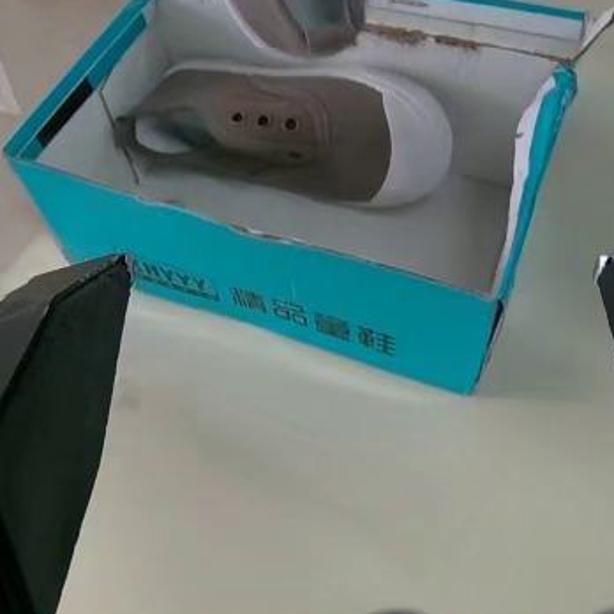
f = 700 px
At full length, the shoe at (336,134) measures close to 5.8 in.
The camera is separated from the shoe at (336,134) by 11.9 in.
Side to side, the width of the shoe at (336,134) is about 2.3 in.
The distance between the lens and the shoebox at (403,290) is 9.8 in.
